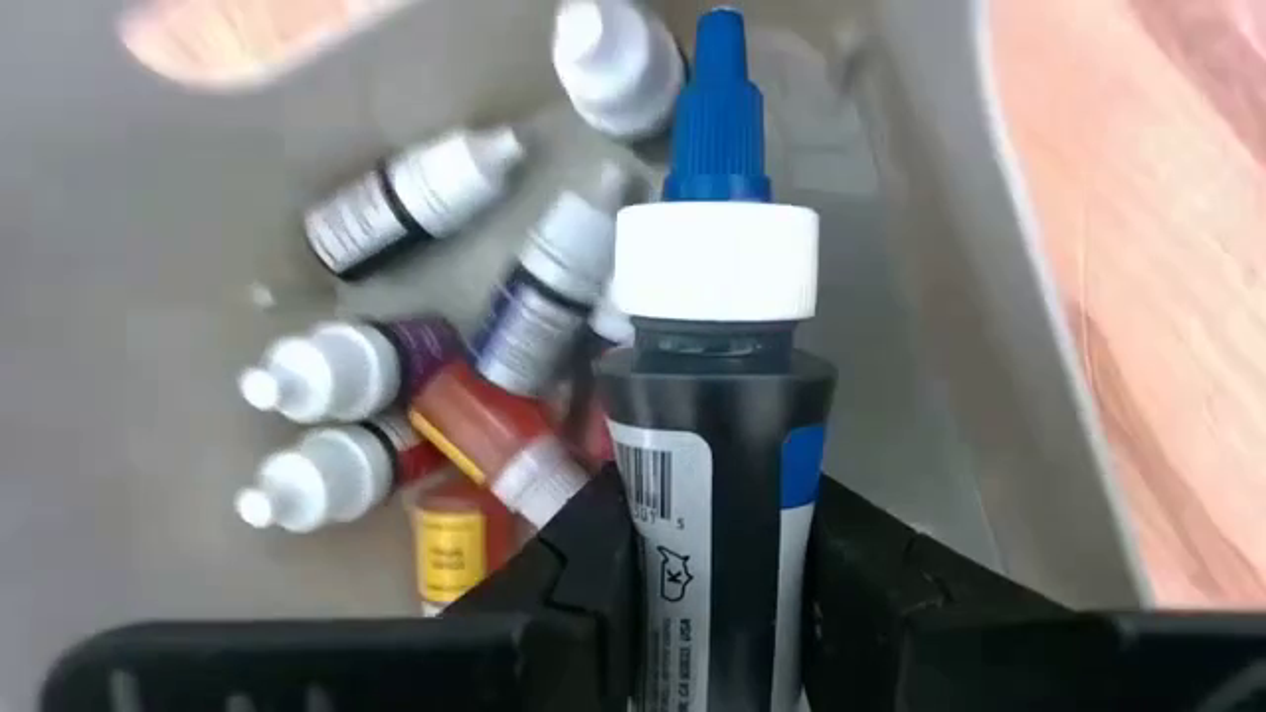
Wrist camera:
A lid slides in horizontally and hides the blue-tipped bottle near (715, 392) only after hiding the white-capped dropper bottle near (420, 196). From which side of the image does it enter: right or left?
left
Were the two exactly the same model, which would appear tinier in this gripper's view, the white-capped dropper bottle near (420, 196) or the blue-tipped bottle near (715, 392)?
the white-capped dropper bottle
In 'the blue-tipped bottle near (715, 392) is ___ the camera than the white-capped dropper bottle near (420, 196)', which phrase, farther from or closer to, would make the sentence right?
closer to
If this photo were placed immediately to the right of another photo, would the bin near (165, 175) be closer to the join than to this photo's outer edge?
yes
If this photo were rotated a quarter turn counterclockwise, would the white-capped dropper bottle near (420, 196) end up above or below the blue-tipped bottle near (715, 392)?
below
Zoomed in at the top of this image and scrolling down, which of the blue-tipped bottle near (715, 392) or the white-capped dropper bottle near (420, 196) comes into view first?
the white-capped dropper bottle
